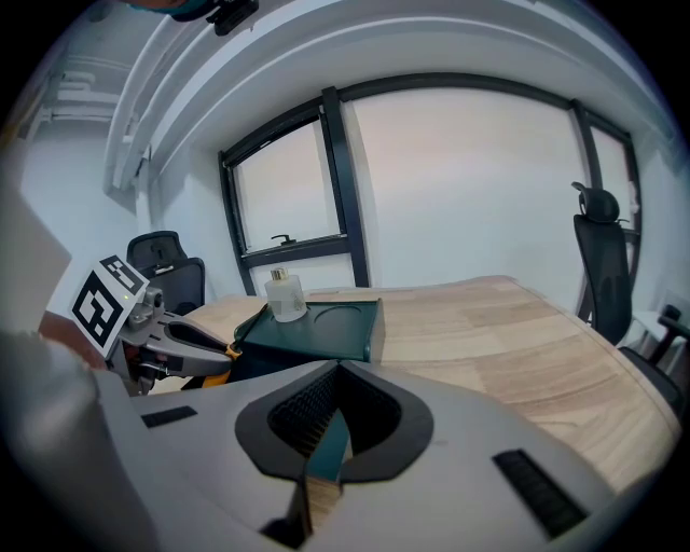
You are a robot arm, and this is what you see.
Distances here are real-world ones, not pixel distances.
1. How far off is point (443, 335) from point (381, 212)?
0.689 m
2. I want to know how far point (487, 316) is from the camera.
0.274 m
3. What's the depth of point (395, 290) in this frame?
0.509 m
4. How much distance separates the camera from point (429, 343)?
0.255 m
5. What's the depth to point (381, 212)?
0.790 m
